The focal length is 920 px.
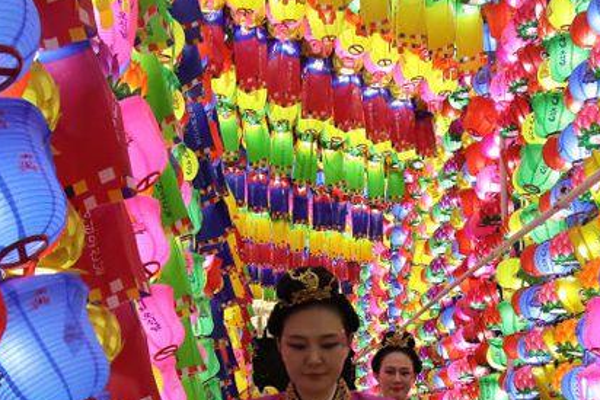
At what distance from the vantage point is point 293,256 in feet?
44.3

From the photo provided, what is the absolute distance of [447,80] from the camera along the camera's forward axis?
1037 centimetres

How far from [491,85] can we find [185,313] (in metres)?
4.52

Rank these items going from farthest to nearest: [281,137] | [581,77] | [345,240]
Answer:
[345,240], [281,137], [581,77]

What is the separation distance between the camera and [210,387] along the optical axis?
745cm

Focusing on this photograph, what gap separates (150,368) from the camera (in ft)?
12.0

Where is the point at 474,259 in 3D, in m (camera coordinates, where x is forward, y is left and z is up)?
(10.17, -1.93, -0.67)

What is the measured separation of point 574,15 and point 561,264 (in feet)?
5.88

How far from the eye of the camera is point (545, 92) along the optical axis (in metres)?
7.30

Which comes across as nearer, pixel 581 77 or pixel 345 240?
pixel 581 77

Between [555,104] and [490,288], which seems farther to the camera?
[490,288]

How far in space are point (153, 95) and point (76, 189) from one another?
5.77ft

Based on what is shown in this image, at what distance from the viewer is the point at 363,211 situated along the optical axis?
14.9m

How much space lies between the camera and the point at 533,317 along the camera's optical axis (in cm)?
732

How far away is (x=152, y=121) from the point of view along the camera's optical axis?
13.0 ft

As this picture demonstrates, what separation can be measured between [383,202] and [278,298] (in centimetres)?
1174

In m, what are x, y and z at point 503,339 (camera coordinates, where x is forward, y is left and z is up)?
(8.57, -1.90, -1.31)

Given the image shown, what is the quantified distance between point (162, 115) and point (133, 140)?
1162mm

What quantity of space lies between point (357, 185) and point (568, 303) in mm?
6488

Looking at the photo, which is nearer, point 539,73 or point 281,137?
point 539,73

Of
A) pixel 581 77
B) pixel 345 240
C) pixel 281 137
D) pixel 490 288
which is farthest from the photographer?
pixel 345 240

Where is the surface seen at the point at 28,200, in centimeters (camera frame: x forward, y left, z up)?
(232, 68, 0)

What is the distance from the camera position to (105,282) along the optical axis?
335 centimetres
